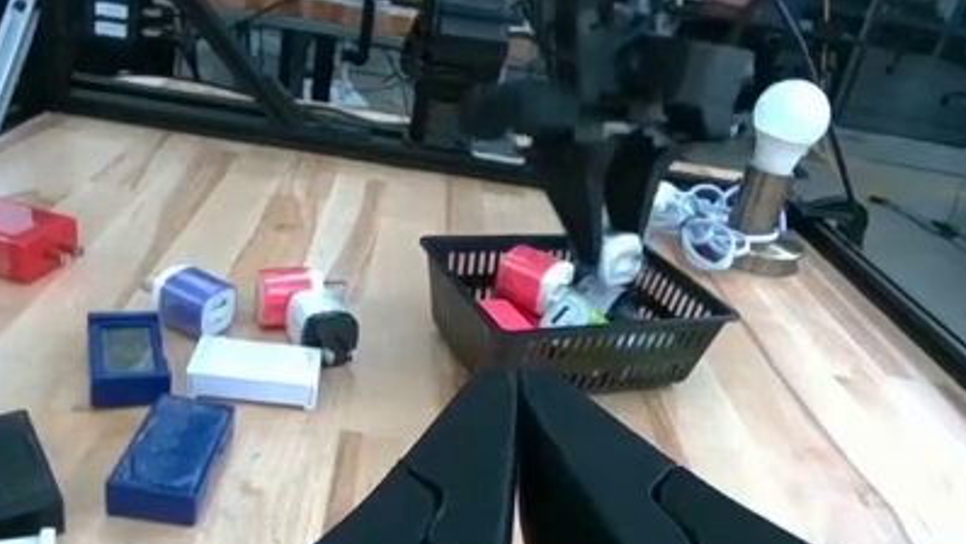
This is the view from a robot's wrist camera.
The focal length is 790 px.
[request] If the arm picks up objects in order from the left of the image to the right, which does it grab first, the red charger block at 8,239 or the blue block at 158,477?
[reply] The red charger block
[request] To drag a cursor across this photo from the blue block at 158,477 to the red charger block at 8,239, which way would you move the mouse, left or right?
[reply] Left
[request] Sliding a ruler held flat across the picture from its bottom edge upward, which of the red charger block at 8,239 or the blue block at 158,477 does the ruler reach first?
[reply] The blue block
